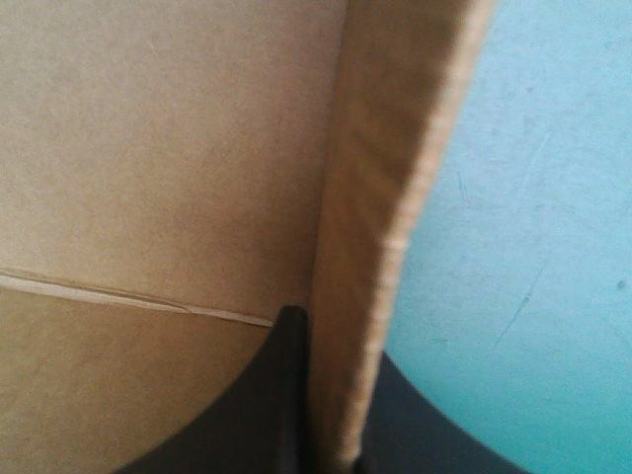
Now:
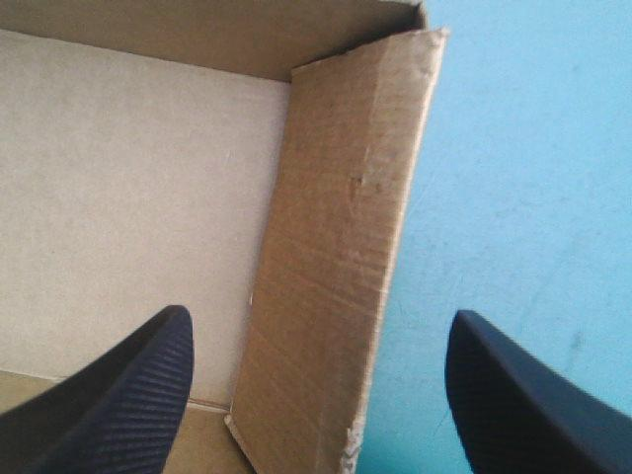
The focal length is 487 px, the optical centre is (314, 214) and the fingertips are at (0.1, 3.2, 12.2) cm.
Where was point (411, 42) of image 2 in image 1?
out of view
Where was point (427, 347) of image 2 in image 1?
[493, 232]
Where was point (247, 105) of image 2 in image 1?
out of view
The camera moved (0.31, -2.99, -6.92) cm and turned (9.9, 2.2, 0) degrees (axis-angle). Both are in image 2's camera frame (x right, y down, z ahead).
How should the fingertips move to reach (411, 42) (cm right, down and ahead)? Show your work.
In image 1: out of view, so can't triangulate
Estimated depth ≈ 15.3 cm
Right of the camera = (x - centre x) * depth / focal length = (411 - 314) * 15.3 / 487 = 3.0 cm
Down from the camera = (y - centre y) * depth / focal length = (42 - 214) * 15.3 / 487 = -5.4 cm
Offset = (right, down, depth) - fingertips = (3.0, -5.4, 15.3) - (0.1, 3.2, 12.2) = (2.9, -8.6, 3.1) cm
Is that point where the fingertips would close? no
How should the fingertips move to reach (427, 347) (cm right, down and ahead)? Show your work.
In image 1: (493, 232)
Lens distortion: small
Corrected for the turn = (493, 232) rotated by (-9.9, -2.2, 0) degrees = (476, 317)
Disparity in x = 476 - 427 = 49 px
Pixels from centre = 476 - 314 = 162 px
Depth = (focal length * move right - pixels from centre * move ahead) / disparity = (487 * 0.31 - 162 * (-6.92)) / 49 = (150.97 - (-1121.04)) / 49 = 1272.01 / 49 = 26.0 cm
Right of the camera = (x - centre x) * depth / focal length = (427 - 314) * 26.0 / 487 = 6.0 cm
Down from the camera = (y - centre y) * depth / focal length = (347 - 214) * 26.0 / 487 = 7.1 cm
Offset = (right, down, depth) - fingertips = (6.0, 7.1, 26.0) - (0.1, 3.2, 12.2) = (5.9, 3.9, 13.8) cm
Is that point where the fingertips would close? no
